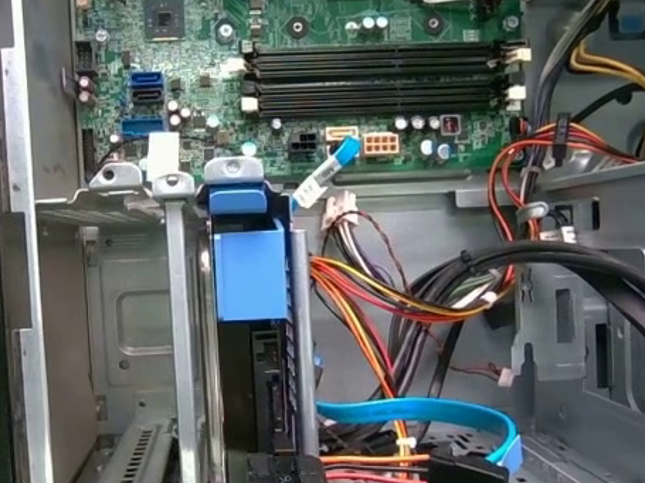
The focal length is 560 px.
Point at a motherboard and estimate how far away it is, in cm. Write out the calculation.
Pixel: (270, 37)
Edges: (75, 48), (508, 48)
Size in pixels = 508 - 75 = 433 px
Actual size ≈ 22.8 cm
Distance from the camera = focal length * actual size / size in pixels = 560 * 22.8 / 433 = 29.5 cm
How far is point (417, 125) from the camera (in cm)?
29.8
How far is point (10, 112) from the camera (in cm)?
15.1
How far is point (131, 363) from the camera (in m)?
0.318
